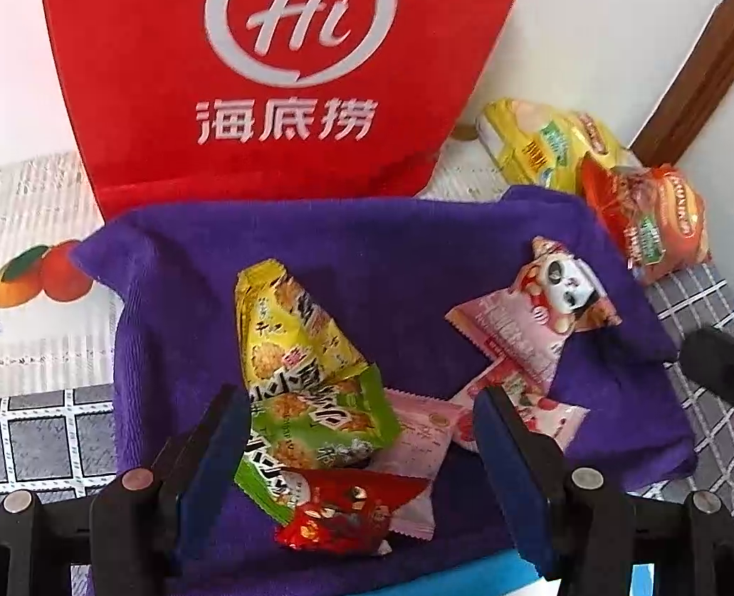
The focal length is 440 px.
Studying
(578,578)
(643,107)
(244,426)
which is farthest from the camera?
(643,107)

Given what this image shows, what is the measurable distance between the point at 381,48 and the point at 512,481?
19.1 centimetres

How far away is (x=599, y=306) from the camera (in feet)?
0.79

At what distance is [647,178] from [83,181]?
1.538 feet

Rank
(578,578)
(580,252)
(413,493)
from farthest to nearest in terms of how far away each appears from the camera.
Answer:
(580,252)
(413,493)
(578,578)

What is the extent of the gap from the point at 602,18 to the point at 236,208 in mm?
418

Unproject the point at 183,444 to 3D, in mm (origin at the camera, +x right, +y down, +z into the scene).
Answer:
(-40, 33, 87)

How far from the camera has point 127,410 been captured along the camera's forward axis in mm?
172

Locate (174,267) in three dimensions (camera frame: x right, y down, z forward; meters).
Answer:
(-0.102, -0.015, 0.216)

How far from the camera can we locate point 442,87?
22.3 cm

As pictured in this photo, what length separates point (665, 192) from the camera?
0.33m

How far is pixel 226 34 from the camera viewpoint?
157mm

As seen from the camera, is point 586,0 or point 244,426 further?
point 586,0

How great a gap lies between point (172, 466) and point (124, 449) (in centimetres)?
11.2

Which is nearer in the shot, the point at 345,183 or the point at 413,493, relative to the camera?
the point at 413,493

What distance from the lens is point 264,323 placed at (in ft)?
0.64

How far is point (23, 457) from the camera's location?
16.6 cm

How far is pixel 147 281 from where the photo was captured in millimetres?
201

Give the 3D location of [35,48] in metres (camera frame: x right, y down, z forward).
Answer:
(-0.231, -0.171, 0.200)

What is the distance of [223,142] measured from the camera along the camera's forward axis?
0.21 metres

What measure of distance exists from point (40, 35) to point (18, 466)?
27.4cm

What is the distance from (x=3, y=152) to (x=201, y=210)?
21.1cm
